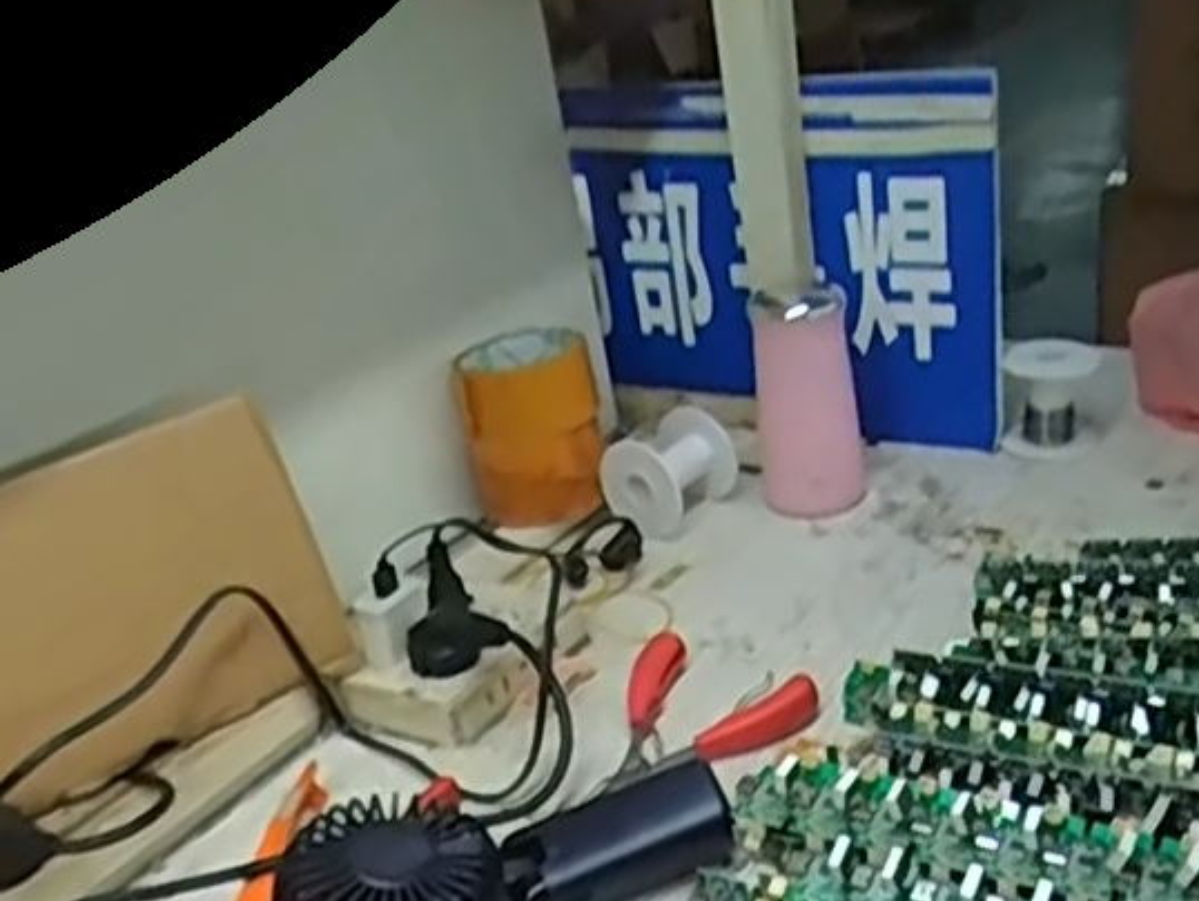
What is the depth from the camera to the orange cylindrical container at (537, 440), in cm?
83.3
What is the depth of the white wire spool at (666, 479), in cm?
83.7
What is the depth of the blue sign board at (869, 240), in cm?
89.7
